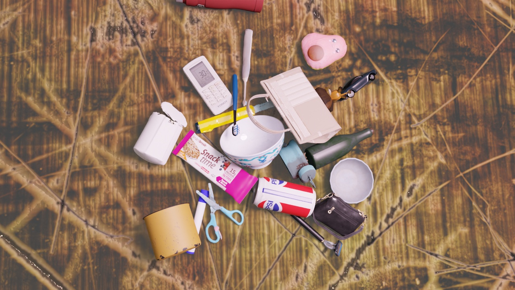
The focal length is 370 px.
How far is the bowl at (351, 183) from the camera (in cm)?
87.5
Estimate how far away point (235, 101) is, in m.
0.833
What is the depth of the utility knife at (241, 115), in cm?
86.7
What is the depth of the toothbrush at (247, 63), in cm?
87.9
